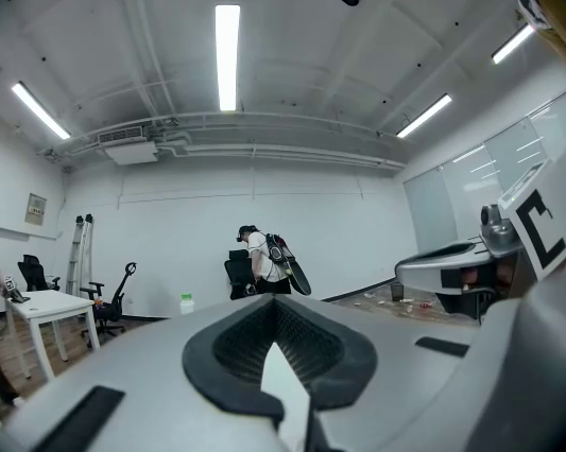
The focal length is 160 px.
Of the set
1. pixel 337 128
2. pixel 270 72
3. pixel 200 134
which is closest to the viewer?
pixel 270 72

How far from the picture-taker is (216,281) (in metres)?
2.468

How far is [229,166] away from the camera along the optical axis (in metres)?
2.910

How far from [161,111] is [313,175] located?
10.599 feet

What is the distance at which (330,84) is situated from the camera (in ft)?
7.411

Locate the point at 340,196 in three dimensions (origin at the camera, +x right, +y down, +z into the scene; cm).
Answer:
(127.7, -64.3, 343.1)

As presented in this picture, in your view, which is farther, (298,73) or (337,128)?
(337,128)

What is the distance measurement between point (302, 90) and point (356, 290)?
4.118 meters

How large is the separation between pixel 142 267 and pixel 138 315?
2.847 feet

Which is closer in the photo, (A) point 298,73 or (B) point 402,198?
(A) point 298,73

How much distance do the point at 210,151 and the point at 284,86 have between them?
1.768 meters

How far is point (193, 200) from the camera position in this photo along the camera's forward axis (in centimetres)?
260.3

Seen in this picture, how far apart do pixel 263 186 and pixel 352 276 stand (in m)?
2.572

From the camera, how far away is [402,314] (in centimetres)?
186.9

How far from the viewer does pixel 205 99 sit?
6.846ft

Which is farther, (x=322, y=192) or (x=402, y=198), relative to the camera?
(x=402, y=198)

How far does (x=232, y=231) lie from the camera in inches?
105.68

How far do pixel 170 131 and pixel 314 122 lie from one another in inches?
110.46

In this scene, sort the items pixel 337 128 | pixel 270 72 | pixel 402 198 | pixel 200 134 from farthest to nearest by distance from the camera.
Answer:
pixel 402 198
pixel 337 128
pixel 200 134
pixel 270 72

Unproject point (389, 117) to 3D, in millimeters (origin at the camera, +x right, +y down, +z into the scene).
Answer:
(2613, -2600, 3035)

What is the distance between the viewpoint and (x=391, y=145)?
3900 millimetres

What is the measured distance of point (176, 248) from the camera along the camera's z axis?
2.378m

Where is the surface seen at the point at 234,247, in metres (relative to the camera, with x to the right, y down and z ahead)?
(-0.832, 0.377, 2.646)
